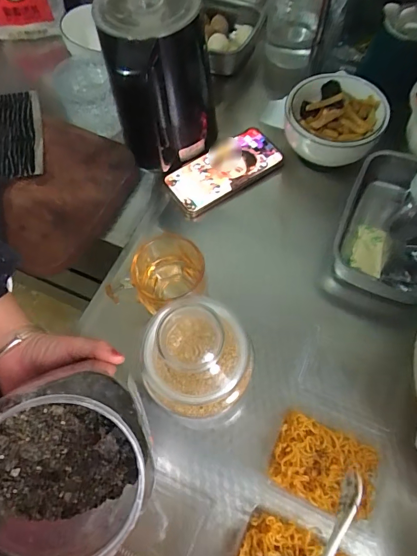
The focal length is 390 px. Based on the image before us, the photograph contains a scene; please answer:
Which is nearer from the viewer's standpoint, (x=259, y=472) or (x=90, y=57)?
(x=259, y=472)

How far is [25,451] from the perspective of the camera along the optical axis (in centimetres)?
29.3

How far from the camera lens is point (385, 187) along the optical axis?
1.711 feet

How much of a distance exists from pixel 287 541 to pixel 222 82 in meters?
0.637

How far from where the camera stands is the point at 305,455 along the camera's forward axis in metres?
0.370

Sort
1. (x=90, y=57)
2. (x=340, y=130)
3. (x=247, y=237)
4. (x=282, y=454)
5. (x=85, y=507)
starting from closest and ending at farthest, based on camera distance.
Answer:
(x=85, y=507), (x=282, y=454), (x=340, y=130), (x=90, y=57), (x=247, y=237)

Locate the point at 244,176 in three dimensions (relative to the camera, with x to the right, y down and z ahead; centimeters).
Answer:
(4.8, -13.7, 52.7)

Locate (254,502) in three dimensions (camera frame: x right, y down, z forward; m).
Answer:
(0.044, 0.215, 0.374)

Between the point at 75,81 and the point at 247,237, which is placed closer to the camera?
the point at 75,81

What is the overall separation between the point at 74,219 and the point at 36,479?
1.003 ft

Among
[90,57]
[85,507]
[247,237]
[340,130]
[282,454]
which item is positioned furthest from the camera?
[247,237]

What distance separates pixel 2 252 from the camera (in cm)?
32.2

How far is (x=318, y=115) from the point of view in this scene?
0.500 metres

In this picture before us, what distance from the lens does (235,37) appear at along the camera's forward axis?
65.2cm

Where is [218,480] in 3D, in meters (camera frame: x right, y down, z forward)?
(0.010, 0.202, 0.388)

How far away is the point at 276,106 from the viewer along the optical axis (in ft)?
1.984

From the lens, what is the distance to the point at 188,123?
647 mm

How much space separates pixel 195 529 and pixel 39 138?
518mm

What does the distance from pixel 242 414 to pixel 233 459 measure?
4.4 cm

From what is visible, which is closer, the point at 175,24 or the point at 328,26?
the point at 175,24

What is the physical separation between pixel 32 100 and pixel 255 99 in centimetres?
34.6

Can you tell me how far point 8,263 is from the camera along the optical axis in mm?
325

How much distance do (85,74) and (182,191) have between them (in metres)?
0.224
